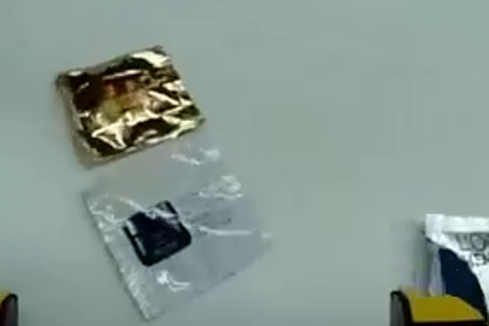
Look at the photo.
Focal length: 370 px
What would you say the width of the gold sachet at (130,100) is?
roughly 6 centimeters
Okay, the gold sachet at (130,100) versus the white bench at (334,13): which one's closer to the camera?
the gold sachet
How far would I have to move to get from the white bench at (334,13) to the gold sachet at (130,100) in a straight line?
roughly 17 centimeters
